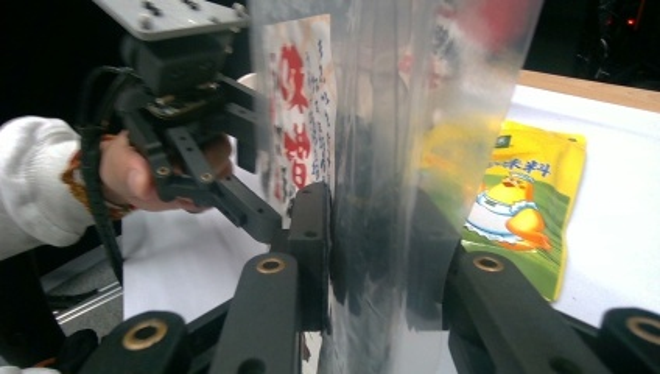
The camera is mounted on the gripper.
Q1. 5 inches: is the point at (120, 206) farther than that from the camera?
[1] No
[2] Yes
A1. 2

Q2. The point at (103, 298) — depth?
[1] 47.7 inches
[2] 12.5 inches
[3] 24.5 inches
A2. 1

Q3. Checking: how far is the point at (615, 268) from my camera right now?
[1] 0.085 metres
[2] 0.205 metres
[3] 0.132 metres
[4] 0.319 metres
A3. 2

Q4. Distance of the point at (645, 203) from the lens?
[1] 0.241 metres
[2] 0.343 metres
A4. 1

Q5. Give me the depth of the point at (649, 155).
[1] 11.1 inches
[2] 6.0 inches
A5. 1

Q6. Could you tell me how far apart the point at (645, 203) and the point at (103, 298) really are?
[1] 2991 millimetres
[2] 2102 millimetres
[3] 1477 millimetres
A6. 3

